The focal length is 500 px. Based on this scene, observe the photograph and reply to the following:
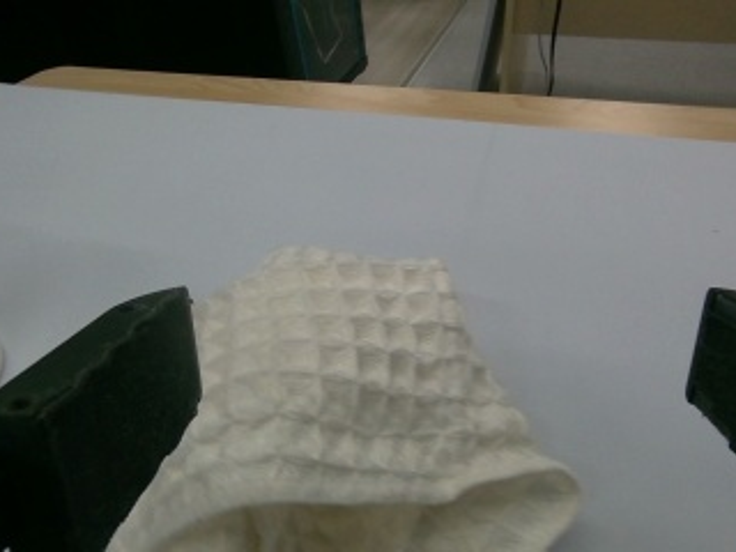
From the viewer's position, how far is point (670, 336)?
204mm

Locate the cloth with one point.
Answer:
[359,399]

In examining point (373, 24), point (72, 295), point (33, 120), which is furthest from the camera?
point (373, 24)

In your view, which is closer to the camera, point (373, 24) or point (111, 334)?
point (111, 334)

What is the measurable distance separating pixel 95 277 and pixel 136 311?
0.227 metres

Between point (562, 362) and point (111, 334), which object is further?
point (562, 362)

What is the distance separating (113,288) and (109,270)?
0.054 feet

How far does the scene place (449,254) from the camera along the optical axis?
0.259 metres

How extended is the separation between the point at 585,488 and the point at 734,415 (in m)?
0.101

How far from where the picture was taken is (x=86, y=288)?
273 mm

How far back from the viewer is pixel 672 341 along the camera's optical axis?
0.663 ft

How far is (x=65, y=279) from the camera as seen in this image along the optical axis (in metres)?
0.280

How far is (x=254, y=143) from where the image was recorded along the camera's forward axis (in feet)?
1.210

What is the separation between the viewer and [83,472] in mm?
63

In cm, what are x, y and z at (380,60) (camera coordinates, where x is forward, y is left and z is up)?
(223.9, -6.1, 96.5)

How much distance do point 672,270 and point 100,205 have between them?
335mm

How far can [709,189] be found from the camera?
0.272 metres

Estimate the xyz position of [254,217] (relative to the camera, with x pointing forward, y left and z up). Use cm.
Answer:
(30.2, 6.7, 3.5)
